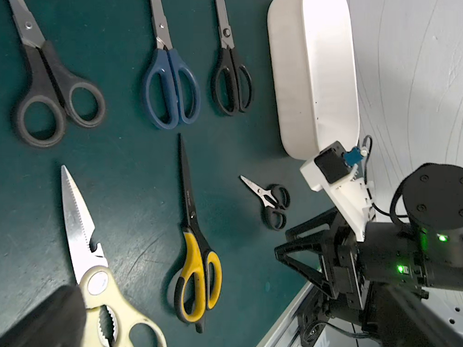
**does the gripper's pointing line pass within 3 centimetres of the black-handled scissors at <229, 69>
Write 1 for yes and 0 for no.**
1

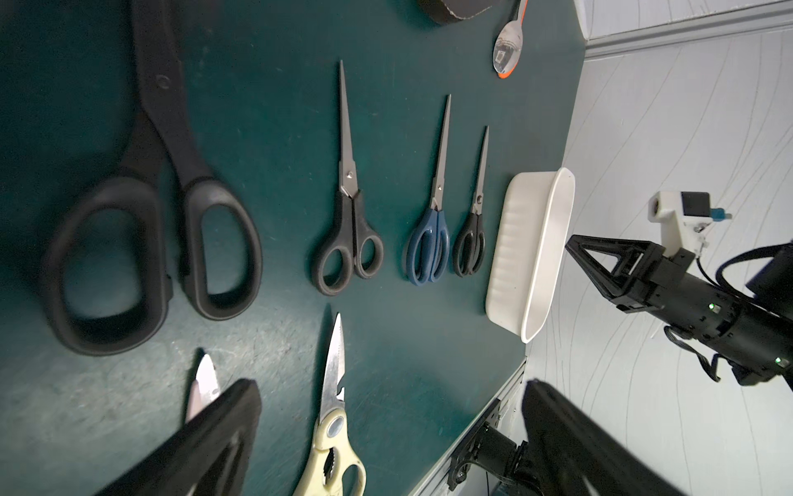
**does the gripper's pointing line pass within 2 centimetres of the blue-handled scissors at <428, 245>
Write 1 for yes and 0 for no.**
0

